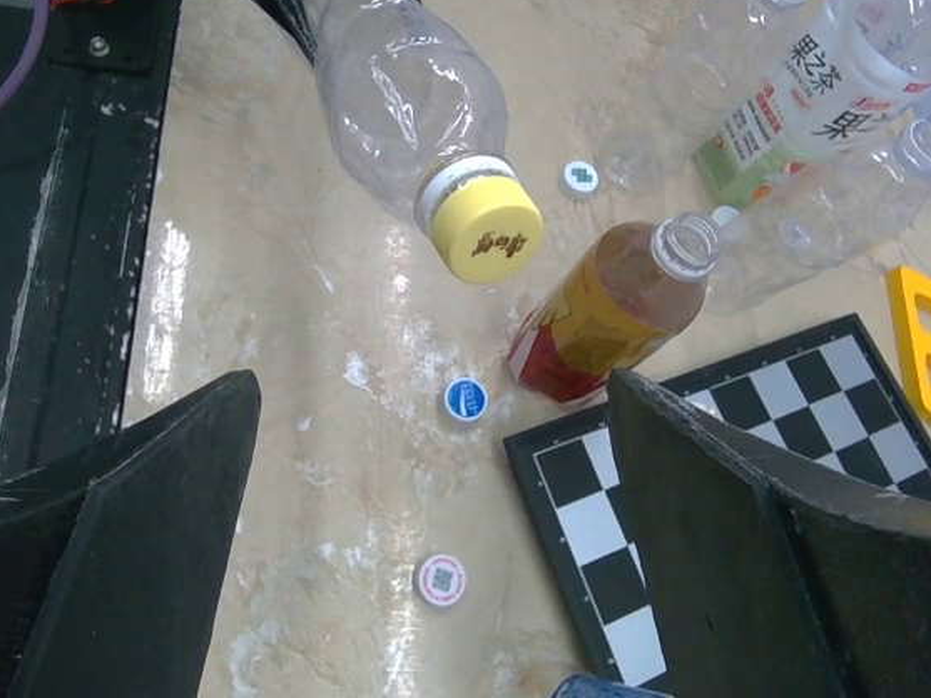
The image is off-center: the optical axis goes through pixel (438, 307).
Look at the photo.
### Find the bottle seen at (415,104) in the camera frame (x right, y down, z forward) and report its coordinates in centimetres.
(-0.7, -6.0, 19.5)

